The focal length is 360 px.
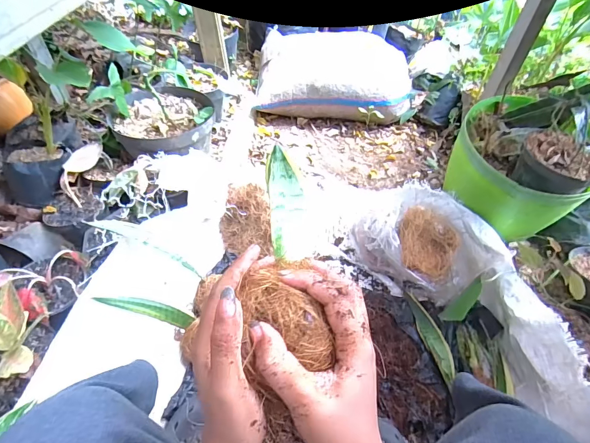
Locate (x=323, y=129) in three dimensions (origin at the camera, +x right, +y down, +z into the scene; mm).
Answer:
(110, -352, 1355)

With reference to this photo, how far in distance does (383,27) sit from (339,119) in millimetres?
506

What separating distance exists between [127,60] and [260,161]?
633mm

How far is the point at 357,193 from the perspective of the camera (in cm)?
111.7

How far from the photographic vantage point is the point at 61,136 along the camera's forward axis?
3.352 ft

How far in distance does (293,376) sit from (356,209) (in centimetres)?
87.4

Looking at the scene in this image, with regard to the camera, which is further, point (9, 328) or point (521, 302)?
point (521, 302)

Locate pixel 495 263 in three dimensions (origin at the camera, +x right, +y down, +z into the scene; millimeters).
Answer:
(458, 97, 814)

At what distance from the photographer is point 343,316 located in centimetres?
24.4

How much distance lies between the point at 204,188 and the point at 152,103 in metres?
0.348

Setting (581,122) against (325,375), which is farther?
(581,122)

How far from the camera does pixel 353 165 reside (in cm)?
121.9

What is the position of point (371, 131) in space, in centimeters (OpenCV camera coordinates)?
(29.0, -34.4, 135.8)

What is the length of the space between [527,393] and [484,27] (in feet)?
4.139

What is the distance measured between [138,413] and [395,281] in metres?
0.706

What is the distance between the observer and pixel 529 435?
27.7 centimetres

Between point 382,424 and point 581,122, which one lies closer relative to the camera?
point 382,424

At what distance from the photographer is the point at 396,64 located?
52.05 inches

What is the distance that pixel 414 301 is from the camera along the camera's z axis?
0.881 meters

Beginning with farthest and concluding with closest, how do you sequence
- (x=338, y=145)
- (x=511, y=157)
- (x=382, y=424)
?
(x=338, y=145) → (x=511, y=157) → (x=382, y=424)

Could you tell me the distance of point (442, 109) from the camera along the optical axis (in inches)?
51.25

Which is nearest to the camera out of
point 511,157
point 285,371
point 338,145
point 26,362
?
point 285,371

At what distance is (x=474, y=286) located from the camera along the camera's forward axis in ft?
2.419
